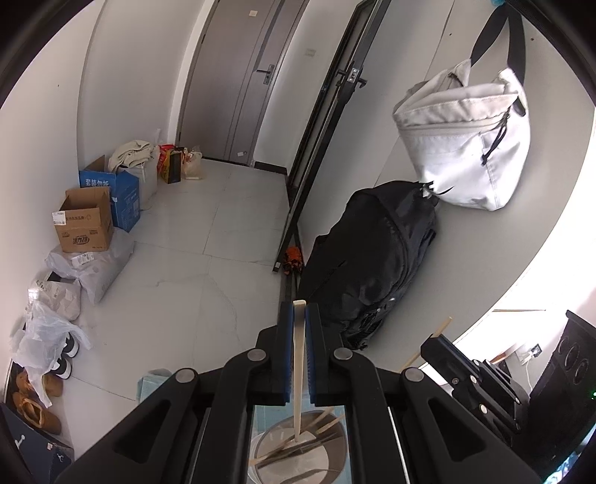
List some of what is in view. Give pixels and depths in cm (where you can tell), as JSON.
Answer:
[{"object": "black backpack", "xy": [373, 261], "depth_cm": 41.4}, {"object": "white bag", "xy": [469, 149], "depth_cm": 21.7}, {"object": "blue checked cloth", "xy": [149, 385], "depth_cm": 26.7}, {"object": "round metal holder", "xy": [298, 452]}, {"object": "pale wooden chopstick", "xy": [299, 372]}]

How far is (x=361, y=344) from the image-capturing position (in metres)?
0.51

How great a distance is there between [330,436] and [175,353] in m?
0.70

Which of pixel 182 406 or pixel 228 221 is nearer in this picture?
pixel 182 406

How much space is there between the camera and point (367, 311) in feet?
1.50

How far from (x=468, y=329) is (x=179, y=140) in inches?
99.66

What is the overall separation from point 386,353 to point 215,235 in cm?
106.7

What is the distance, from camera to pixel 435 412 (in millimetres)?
47

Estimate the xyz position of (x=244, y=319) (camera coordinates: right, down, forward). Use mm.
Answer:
(-220, 269, 910)

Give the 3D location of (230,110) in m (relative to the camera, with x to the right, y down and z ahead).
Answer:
(-0.627, -1.357, 1.792)

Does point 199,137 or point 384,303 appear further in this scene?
point 199,137

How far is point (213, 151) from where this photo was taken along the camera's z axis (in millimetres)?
2048

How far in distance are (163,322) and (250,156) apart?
73.67 inches

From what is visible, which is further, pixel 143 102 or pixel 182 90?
pixel 182 90

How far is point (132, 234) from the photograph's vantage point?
39.62 inches

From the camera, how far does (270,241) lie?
1354 millimetres

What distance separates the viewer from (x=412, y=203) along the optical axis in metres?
0.41

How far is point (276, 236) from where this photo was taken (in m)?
1.42
